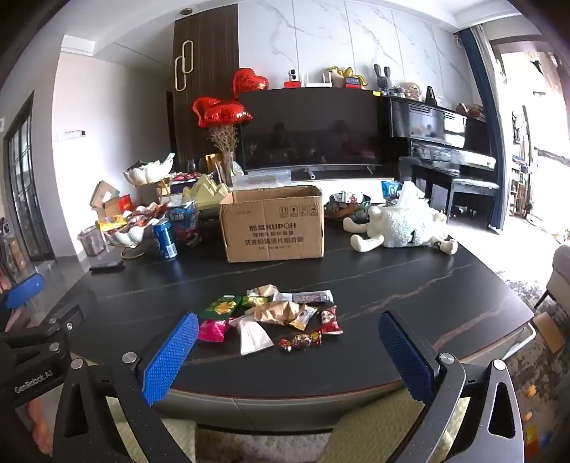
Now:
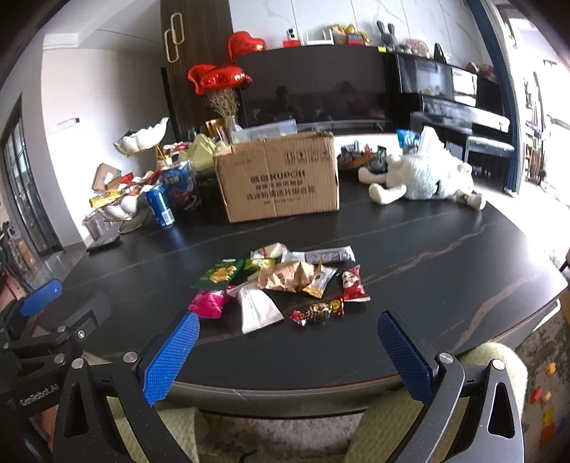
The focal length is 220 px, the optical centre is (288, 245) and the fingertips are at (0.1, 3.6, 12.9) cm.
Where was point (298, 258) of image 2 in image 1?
[286, 298]
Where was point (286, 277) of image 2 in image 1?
[276, 313]
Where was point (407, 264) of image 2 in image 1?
[376, 305]
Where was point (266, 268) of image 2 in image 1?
[260, 304]
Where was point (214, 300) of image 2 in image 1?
[218, 328]
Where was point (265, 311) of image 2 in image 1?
[259, 339]
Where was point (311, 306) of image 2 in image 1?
[296, 336]
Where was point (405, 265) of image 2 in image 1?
[374, 306]
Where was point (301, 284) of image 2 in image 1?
[289, 319]
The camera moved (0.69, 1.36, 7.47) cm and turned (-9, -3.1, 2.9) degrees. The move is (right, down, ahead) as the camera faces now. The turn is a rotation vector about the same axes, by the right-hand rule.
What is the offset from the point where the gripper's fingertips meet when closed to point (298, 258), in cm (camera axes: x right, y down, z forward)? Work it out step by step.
In image 1: (286, 298)
Lens distortion: small
Corrected for the turn = (286, 298) rotated by (9, 3.1, -2.9) degrees = (300, 262)
Shift in y = 262 - 258 = 4 px, too small to triangulate
Depth by eye ≈ 32.3 cm
Right of the camera = (x - centre x) * depth / focal length = (298 - 288) * 32.3 / 220 = 1.5 cm
Down from the camera = (y - centre y) * depth / focal length = (258 - 245) * 32.3 / 220 = 1.9 cm
From the fingertips = (right, down, depth) - fingertips = (1.5, 1.9, 32.3) - (0.1, 3.6, 12.9) = (1.4, -1.7, 19.4) cm
Would closing now pinch that exact spot? no
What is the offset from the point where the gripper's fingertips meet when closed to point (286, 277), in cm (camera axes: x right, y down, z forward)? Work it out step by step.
In image 1: (276, 313)
Lens distortion: small
Corrected for the turn = (276, 313) rotated by (9, 3.1, -2.9) degrees = (291, 277)
Shift in x = 291 - 286 = 5 px, too small to triangulate
Depth by eye ≈ 26.8 cm
Right of the camera = (x - centre x) * depth / focal length = (286 - 288) * 26.8 / 220 = -0.2 cm
Down from the camera = (y - centre y) * depth / focal length = (277 - 245) * 26.8 / 220 = 3.9 cm
From the fingertips = (right, down, depth) - fingertips = (-0.2, 3.9, 26.8) - (0.1, 3.6, 12.9) = (-0.3, 0.3, 13.9) cm
Would closing now pinch that exact spot? no
